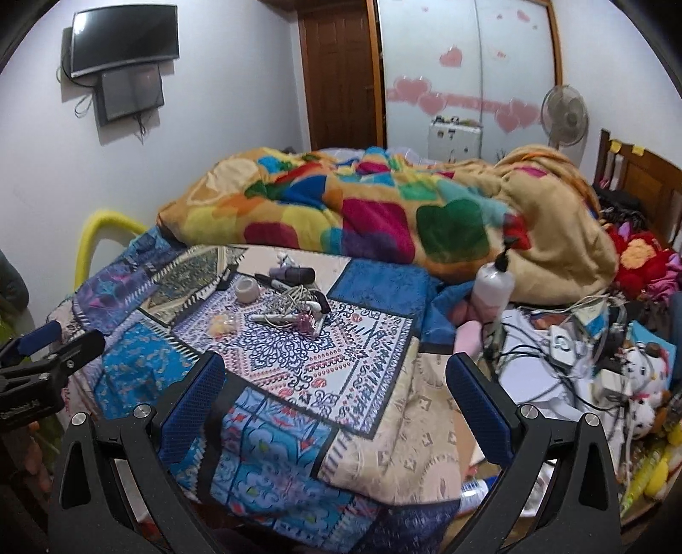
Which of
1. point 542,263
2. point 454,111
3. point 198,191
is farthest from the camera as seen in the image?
point 454,111

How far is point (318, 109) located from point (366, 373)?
288.0 cm

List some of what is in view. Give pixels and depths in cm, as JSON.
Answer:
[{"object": "white pump bottle", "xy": [493, 284], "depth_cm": 36.1}, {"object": "bedspread", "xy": [299, 375], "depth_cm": 28.6}]

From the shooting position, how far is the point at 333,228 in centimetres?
52.8

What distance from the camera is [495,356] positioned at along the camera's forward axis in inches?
13.92

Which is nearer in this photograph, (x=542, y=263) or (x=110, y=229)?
(x=542, y=263)

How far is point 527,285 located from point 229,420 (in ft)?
1.826

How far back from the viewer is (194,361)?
12.18 inches

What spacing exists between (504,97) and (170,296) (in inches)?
91.16

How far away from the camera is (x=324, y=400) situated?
0.259m

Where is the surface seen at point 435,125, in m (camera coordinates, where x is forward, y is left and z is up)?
(1.400, -0.666, 1.021)

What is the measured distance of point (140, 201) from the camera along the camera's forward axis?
1.099 m

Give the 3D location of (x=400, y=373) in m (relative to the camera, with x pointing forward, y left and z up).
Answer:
(0.275, -0.075, -0.101)

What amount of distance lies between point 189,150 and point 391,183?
4.719ft

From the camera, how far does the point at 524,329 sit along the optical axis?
0.389 meters

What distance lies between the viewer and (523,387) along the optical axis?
0.298m

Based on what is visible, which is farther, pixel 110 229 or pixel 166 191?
pixel 166 191

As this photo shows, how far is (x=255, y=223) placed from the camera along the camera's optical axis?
1.857 ft
